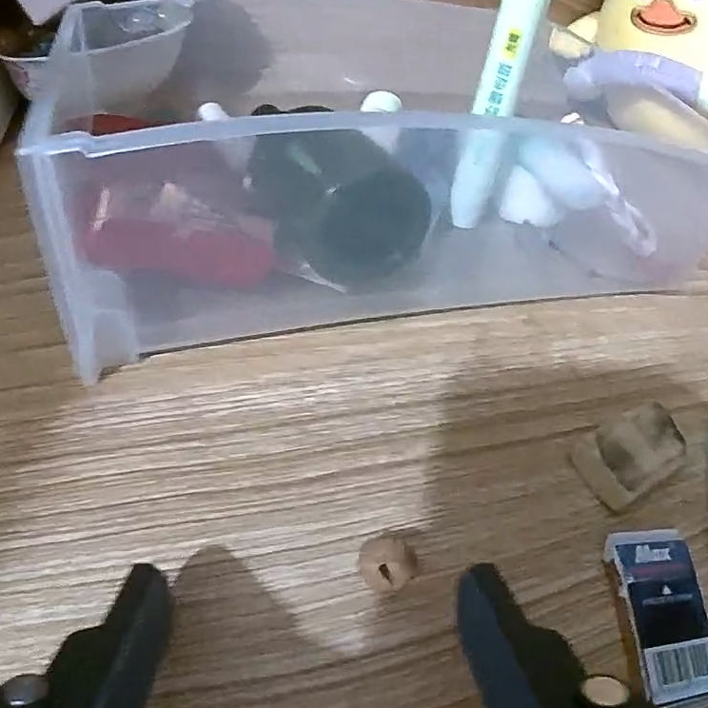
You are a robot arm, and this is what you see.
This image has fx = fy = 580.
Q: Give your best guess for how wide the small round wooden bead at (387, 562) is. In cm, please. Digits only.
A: 1.5
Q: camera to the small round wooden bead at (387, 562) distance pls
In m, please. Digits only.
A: 0.140
